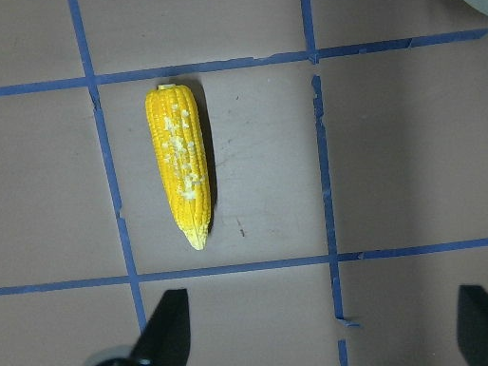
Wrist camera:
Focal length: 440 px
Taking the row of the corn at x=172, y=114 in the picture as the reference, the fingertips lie below it.
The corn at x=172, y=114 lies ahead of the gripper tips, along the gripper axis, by 0.277 m.
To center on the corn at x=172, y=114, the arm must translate left.
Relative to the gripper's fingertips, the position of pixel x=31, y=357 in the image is lower.
